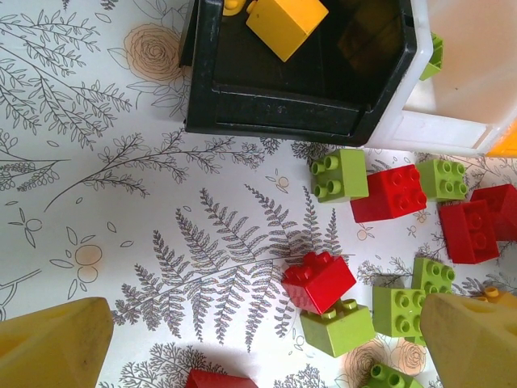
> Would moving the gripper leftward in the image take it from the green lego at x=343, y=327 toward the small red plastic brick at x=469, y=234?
No
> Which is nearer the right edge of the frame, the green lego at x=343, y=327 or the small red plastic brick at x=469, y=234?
The small red plastic brick
